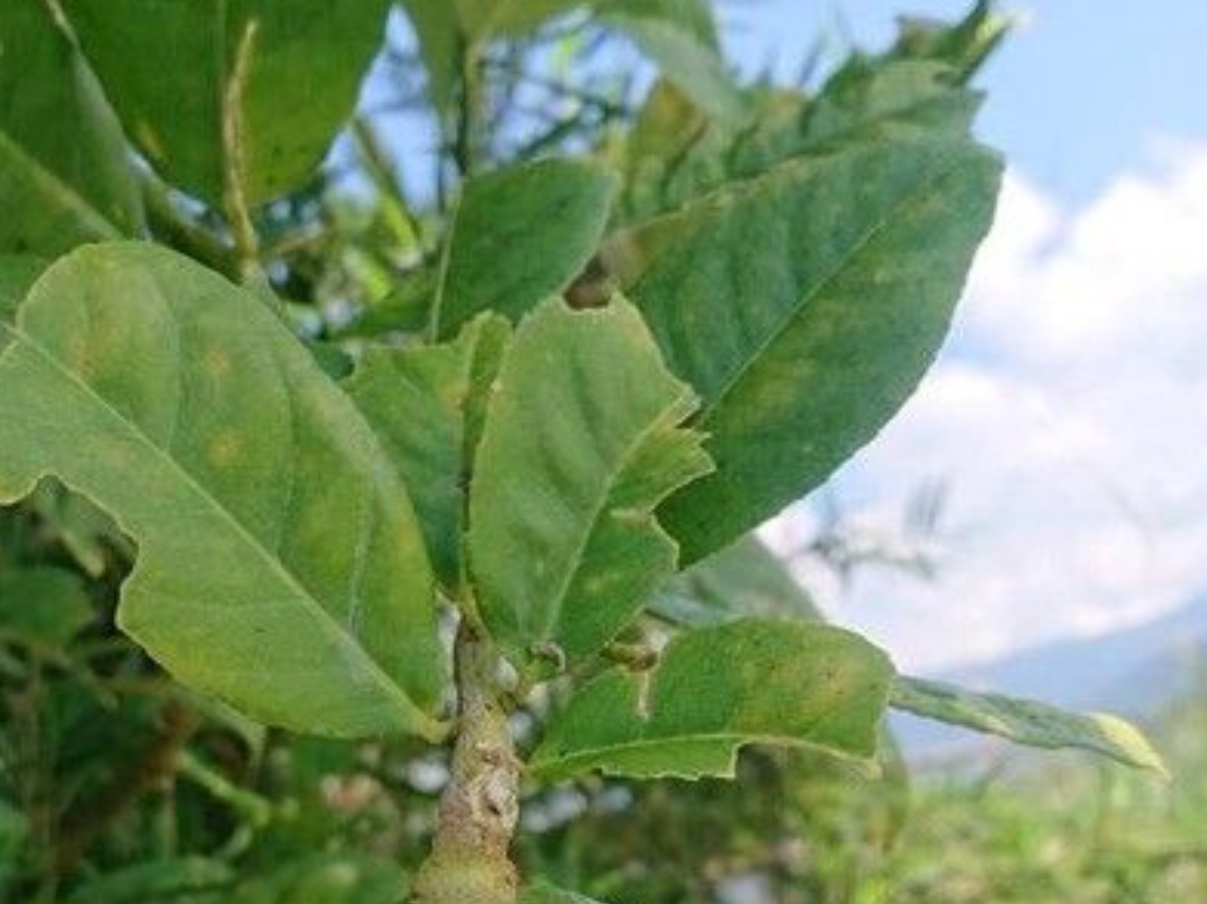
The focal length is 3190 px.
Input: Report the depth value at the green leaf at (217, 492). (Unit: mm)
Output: 370 millimeters.
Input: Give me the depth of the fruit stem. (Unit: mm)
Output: 405 millimeters.
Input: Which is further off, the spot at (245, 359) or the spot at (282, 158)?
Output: The spot at (282, 158).
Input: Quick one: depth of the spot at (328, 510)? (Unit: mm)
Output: 376 millimeters.
